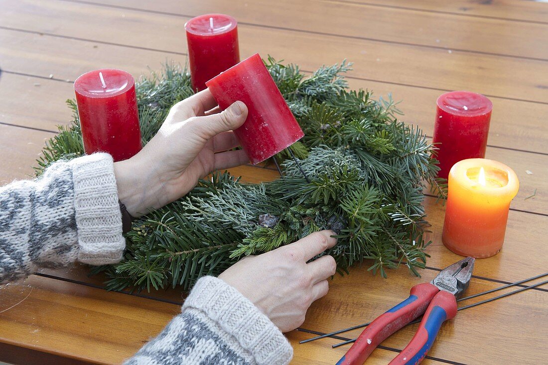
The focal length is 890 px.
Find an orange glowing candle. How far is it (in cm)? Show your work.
Pixel: (478, 207)
Endpoints: (467, 255), (488, 159)
Span in the image = √((488 - 467)² + (255 - 159)²) = 98 px
Real span ≈ 8.1 cm
Depth = focal length × real span / span in the image = 890 × 8.1 / 98 = 73.6 cm
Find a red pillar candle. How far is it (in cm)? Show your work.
Pixel: (260, 107)
Endpoints: (234, 66), (280, 151)
Span in the image = √((280 - 234)² + (151 - 66)²) = 97 px
Real span ≈ 7.9 cm
Depth = focal length × real span / span in the image = 890 × 7.9 / 97 = 72.5 cm
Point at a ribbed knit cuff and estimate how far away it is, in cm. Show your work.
Pixel: (97, 210)
Endpoints: (91, 155), (103, 264)
Span in the image = √((103 - 91)² + (264 - 155)²) = 110 px
Real span ≈ 8.8 cm
Depth = focal length × real span / span in the image = 890 × 8.8 / 110 = 71.2 cm
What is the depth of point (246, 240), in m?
0.700
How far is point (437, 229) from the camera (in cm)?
77.8
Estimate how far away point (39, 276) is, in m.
0.738
